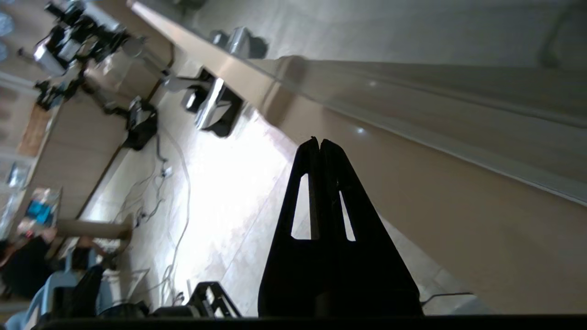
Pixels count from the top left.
### Which lies at the greater depth: the surface at (271, 83) or the surface at (524, 207)?
A. the surface at (271, 83)
B. the surface at (524, 207)
A

### What's the camera's distance to the surface at (290, 130)?
A. 43 cm
B. 22 cm
A

### Quick check: how far is the surface at (290, 130) from the surface at (524, 207)?
A. 20 cm
B. 29 cm
C. 40 cm
B

### If I'm looking through this camera, how far away is the surface at (493, 270)?
A. 22 cm
B. 10 cm
A

### Tell me the distance from the viewpoint to the surface at (530, 263).
A. 10 cm
B. 14 cm
C. 7 cm
D. 20 cm
D

### Please determine whether the surface at (376, 171) is closer to the camera than the surface at (503, 232).
A. No
B. Yes
A

### need distance the surface at (376, 171) to the surface at (271, 83)
A. 120 cm
B. 26 cm
C. 12 cm
D. 55 cm
B

